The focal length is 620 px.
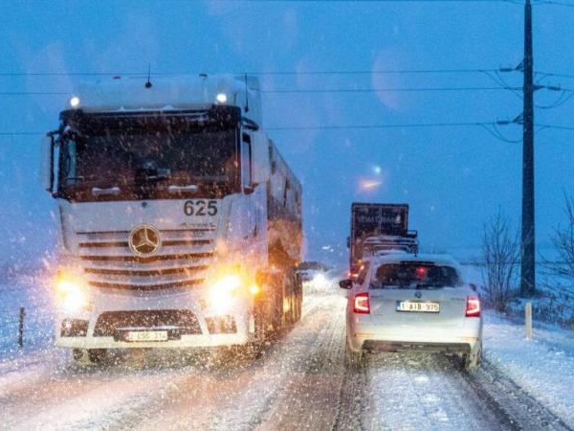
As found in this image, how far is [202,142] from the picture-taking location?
28.4 feet

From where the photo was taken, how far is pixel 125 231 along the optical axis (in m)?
8.35

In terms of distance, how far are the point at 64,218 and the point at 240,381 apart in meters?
3.28

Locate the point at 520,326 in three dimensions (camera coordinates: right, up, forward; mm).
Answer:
(6137, -2899, 16156)

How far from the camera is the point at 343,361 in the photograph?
9509mm

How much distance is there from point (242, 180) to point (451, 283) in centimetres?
326

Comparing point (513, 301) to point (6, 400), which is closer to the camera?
point (6, 400)

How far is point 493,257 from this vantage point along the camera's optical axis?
67.6 feet

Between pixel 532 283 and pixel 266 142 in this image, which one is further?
pixel 532 283

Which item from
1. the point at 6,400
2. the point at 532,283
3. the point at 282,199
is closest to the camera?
the point at 6,400

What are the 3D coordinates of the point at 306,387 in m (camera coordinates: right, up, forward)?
(0.24, -2.08, 7.47)

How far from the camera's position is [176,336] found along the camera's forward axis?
27.3 ft

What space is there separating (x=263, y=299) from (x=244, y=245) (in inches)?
61.6

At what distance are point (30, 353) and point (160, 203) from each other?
4.60 m

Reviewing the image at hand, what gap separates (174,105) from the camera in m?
8.86

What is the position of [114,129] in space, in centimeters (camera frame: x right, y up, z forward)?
(-244, 121, 874)

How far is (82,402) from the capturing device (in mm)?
6705

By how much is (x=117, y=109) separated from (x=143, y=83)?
0.57 meters

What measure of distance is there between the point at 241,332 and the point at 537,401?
3819mm

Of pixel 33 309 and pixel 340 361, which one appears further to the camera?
pixel 33 309

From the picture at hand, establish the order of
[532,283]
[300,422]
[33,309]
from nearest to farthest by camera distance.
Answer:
[300,422]
[532,283]
[33,309]

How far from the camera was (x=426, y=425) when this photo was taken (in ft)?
18.5

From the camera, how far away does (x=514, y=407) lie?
6517 mm
